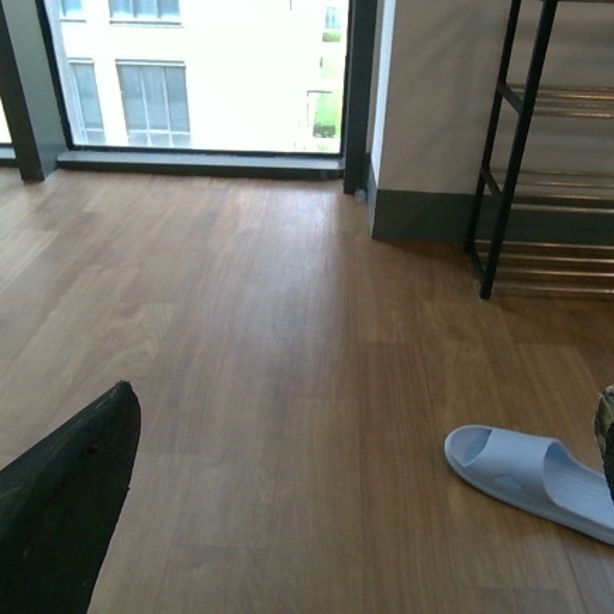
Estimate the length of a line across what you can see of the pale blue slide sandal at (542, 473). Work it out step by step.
True size ≈ 9.0 cm
Edge pixels: (528, 510), (556, 439)
Size in the image = sqrt((556 - 528)^2 + (510 - 439)^2) = 76 px
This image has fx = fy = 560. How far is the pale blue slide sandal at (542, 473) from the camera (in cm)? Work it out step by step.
Depth = focal length * true size / size in the image = 560 * 9.0 / 76 = 66.3 cm
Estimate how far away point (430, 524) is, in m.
0.655
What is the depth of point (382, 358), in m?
0.895
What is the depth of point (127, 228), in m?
1.266
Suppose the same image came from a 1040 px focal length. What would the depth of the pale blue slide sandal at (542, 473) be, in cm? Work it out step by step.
Depth = focal length * true size / size in the image = 1040 * 9.0 / 76 = 123.2 cm
